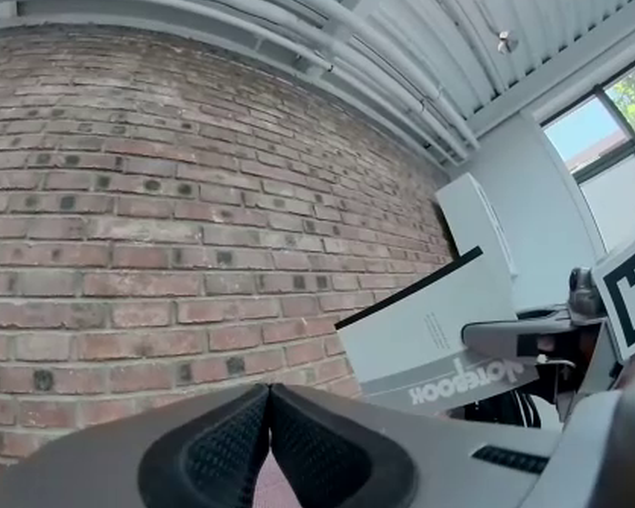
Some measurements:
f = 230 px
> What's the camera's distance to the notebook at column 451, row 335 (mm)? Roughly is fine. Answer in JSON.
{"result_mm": 222}
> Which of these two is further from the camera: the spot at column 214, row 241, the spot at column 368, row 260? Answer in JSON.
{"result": "spot at column 368, row 260"}
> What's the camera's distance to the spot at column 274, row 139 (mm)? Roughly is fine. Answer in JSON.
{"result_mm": 777}
